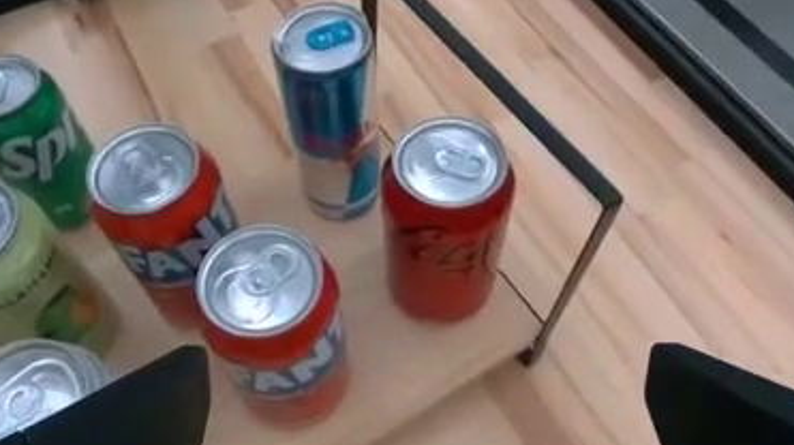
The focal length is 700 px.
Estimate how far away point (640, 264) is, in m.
0.487
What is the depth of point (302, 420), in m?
0.378
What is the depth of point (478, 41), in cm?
60.6
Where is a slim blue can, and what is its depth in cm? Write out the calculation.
Pixel: (322, 41)
Opposite edges: (288, 114), (367, 108)
Apparent size = √((367 - 288)² + (114 - 108)²) = 79 px
Actual size ≈ 4.4 cm
Depth = focal length × actual size / apparent size = 700 × 4.4 / 79 = 39.0 cm
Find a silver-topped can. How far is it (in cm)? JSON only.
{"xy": [41, 373], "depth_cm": 28.5}
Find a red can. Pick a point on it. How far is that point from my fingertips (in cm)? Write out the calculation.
Where the fingertips would meet: pixel (439, 367), depth ≈ 10.9 cm
Red can: pixel (446, 172), depth ≈ 32.7 cm
Ahead = object depth - fingertip depth = 32.7 - 10.9 = 21.8 cm
Right of the fingertips ≈ 2.4 cm
Down from the fingertips ≈ -5.5 cm
Straight-line distance = √(ahead² + right² + down²) = √(21.8² + 2.4² + (-5.5)²) = 22.6 cm
